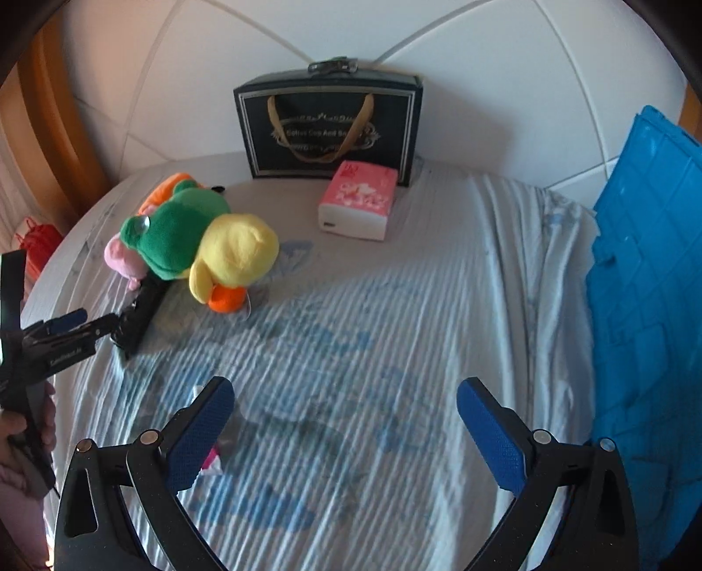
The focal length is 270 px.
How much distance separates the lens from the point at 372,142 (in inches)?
13.25

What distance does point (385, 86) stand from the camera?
0.262 metres

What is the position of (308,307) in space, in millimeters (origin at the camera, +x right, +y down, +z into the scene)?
(-44, 9, 285)

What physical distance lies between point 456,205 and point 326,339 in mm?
280

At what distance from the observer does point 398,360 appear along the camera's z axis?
253mm

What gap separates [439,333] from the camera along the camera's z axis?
26.6 cm

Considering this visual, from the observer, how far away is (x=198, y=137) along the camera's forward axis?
43.7cm

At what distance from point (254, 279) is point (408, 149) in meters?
0.277

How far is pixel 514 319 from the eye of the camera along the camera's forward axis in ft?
0.870

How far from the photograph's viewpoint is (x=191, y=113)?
0.382 meters

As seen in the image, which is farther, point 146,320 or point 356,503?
point 146,320

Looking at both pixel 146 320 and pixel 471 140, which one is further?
pixel 471 140

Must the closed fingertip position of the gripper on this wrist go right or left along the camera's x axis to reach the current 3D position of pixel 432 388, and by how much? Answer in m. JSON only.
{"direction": "right", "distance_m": 0.077}

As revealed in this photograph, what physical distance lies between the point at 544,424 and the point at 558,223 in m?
0.343

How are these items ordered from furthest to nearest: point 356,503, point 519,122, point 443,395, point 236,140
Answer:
point 236,140 → point 519,122 → point 443,395 → point 356,503

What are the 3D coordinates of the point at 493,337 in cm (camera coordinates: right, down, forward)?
(15.3, 4.2, 25.8)

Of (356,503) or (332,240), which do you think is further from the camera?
(332,240)

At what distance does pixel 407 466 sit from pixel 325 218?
28.6 cm

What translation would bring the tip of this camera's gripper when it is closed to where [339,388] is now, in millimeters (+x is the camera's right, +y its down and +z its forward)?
(-11, 46, 111)

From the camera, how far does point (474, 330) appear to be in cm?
26.5

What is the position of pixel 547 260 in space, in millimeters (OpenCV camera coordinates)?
(278, -54, 302)

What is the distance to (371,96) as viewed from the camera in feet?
0.903

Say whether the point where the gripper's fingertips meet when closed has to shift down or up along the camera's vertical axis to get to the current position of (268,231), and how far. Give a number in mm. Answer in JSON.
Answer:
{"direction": "up", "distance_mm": 100}

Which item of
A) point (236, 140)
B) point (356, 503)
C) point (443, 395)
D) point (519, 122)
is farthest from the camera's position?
point (236, 140)

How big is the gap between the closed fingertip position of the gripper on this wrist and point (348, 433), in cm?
12.1

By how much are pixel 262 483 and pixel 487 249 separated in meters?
0.374

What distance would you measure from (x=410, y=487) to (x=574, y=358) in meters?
0.232
